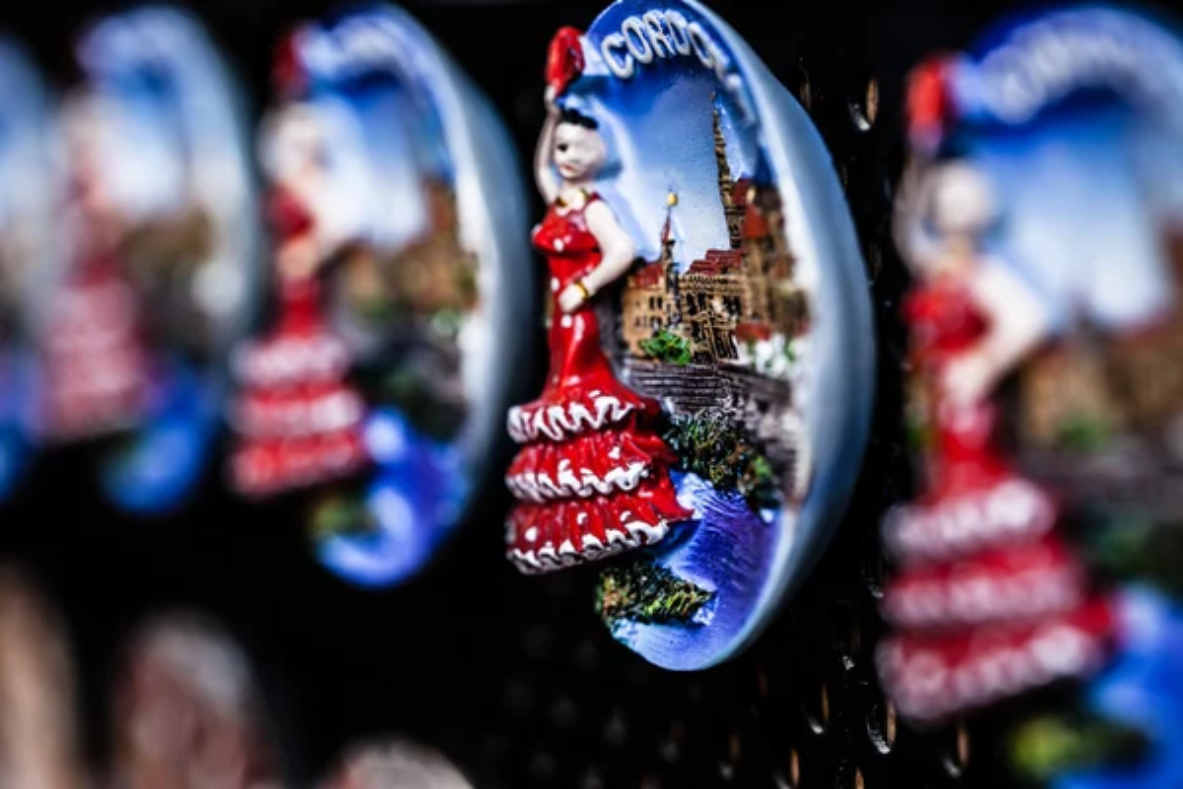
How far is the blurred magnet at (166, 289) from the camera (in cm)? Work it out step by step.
Endpoints: (175, 9), (134, 513)
Real size ≈ 7.0 cm
Apparent size = √((175 − 134)² + (513 − 9)²) = 506 px
Focal length ≈ 2260 px
Distance from the camera = focal length × real size / apparent size = 2260 × 7.0 / 506 = 31.3 cm
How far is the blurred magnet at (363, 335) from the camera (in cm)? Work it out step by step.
Endpoints: (414, 18), (356, 587)
Real size ≈ 6.8 cm
Apparent size = √((414 − 356)² + (587 − 18)²) = 572 px
Distance from the camera = focal length × real size / apparent size = 2260 × 6.8 / 572 = 26.9 cm
